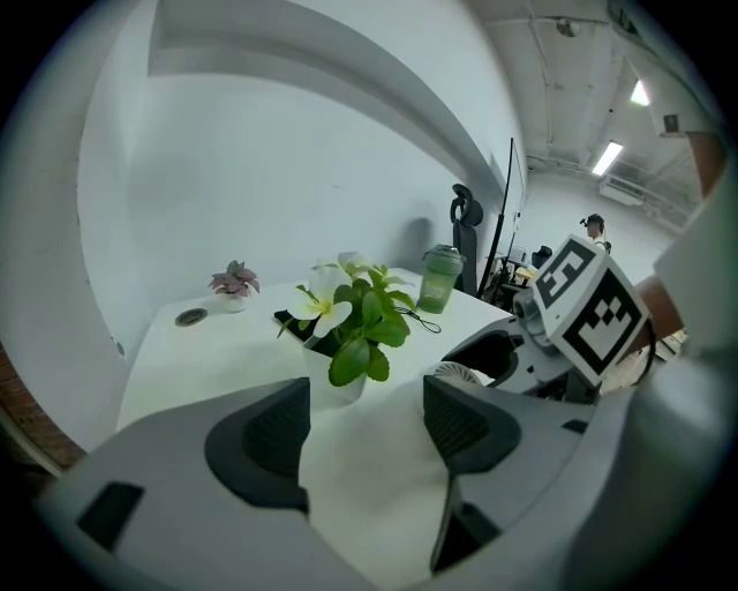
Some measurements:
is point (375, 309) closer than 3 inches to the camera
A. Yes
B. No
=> B
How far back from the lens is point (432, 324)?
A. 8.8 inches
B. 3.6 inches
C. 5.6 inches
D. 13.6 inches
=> D
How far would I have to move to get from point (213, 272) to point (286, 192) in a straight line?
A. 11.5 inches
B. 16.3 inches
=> A
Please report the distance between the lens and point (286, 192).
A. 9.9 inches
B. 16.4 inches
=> B
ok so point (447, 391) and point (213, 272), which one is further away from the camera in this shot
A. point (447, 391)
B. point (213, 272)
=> B
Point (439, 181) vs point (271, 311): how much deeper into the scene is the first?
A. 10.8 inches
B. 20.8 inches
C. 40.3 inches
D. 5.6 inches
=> B
